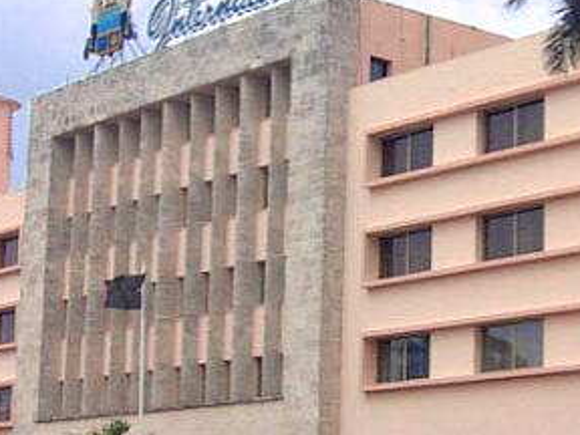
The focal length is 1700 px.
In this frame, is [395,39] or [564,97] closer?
[564,97]

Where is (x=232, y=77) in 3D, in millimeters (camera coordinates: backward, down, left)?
(-59407, -4836, 1977)

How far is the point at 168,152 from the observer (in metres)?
62.4

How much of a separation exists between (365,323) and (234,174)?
894 centimetres

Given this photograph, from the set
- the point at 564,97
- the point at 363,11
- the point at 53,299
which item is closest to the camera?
the point at 564,97

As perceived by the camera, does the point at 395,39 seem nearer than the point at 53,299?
Yes

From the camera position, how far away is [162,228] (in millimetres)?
61766

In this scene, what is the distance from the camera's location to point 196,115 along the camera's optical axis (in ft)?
202

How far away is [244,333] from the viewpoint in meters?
57.2

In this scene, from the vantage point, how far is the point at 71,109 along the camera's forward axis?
6835cm

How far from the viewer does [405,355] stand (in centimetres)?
5195

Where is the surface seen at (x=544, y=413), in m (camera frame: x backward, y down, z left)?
(-46.20, 5.36, -6.96)

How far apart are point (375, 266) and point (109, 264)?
48.7ft

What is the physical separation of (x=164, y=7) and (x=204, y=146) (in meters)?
5.91

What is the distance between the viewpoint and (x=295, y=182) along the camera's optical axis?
182 ft

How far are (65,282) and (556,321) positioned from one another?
1045 inches

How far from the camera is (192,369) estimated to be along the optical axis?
59.5m

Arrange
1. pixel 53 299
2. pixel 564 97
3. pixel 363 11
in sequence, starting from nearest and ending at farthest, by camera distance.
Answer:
pixel 564 97, pixel 363 11, pixel 53 299

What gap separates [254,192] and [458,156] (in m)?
9.57

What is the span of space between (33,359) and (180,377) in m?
10.2

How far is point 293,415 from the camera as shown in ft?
177

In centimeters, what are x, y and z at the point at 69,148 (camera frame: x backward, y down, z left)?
(-6962, -280, 890)
